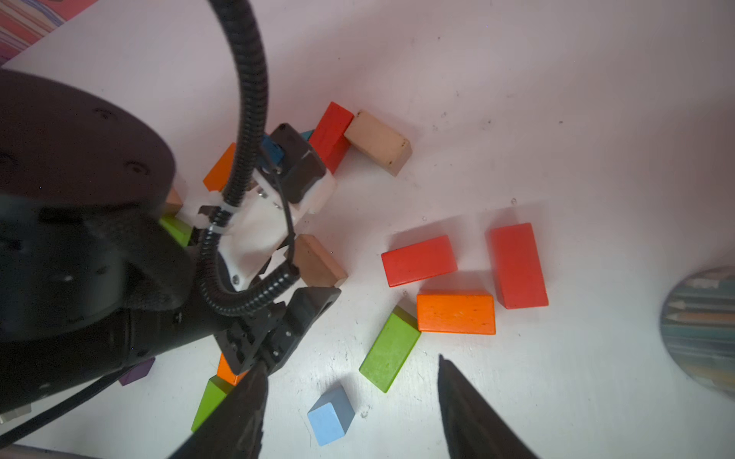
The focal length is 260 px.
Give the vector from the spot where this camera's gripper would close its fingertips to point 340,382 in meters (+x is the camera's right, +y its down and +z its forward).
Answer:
(-0.017, 0.099, 0.176)

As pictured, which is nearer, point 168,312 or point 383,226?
point 168,312

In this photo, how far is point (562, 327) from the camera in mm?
217

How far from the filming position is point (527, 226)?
20.1 centimetres

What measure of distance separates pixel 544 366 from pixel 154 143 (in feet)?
0.998

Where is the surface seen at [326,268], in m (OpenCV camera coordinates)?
(-0.030, 0.036, 0.254)

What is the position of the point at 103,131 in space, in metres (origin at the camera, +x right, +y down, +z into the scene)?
(-0.092, -0.033, 0.094)

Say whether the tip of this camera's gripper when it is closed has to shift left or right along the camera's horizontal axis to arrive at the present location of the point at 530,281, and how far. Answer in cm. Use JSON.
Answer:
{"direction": "right", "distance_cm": 13.3}

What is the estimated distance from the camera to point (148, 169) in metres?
0.095

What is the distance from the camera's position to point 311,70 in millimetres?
315

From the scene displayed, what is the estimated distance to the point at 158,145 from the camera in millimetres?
108

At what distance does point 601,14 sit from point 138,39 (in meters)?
0.614

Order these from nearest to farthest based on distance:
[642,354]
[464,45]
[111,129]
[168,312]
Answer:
[111,129] → [168,312] → [642,354] → [464,45]

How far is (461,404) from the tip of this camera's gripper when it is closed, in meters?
0.035

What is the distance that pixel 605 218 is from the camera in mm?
215

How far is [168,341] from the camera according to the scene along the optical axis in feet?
0.489

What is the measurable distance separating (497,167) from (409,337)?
0.552 ft

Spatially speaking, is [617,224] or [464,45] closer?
[617,224]

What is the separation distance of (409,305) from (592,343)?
5.85 inches

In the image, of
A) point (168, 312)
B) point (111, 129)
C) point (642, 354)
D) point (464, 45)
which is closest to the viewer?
point (111, 129)

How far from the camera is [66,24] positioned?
0.490 metres

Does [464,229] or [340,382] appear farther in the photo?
[340,382]

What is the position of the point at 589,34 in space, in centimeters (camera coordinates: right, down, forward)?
(20.9, -16.3, 23.1)

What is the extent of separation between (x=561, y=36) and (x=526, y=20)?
35mm

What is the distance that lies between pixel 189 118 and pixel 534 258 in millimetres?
446

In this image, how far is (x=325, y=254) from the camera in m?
0.270

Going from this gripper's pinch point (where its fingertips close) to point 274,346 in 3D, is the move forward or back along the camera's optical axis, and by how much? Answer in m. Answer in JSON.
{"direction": "forward", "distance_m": 0.088}
